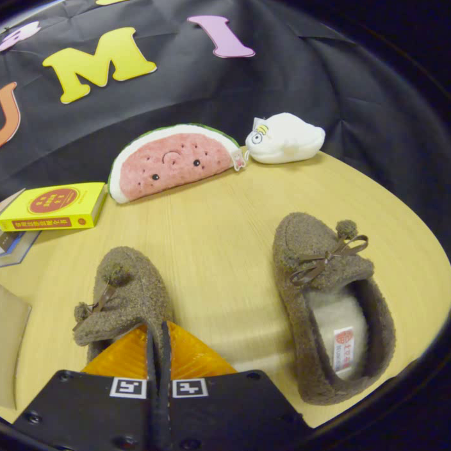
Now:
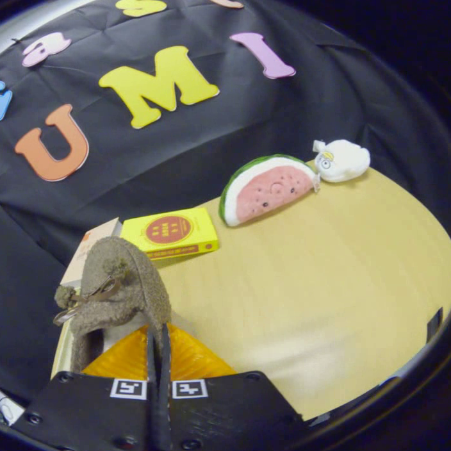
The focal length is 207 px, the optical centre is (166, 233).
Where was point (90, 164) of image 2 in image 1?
[18, 136]
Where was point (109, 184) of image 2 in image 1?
[31, 157]
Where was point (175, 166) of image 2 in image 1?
[93, 141]
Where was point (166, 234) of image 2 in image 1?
[47, 204]
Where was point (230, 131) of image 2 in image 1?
[160, 106]
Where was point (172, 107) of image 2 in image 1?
[103, 83]
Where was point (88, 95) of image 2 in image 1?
[32, 74]
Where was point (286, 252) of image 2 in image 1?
[157, 236]
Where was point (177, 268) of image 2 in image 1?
[51, 245]
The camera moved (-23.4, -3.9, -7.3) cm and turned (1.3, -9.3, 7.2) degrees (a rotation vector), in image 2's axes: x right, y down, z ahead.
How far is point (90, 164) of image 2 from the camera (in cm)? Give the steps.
Same point in image 1: (18, 136)
Lens distortion: too large to triangulate
Depth ≈ 75.3 cm
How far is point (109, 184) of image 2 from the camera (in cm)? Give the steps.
Same point in image 1: (31, 157)
Lens distortion: too large to triangulate
Depth ≈ 80.9 cm
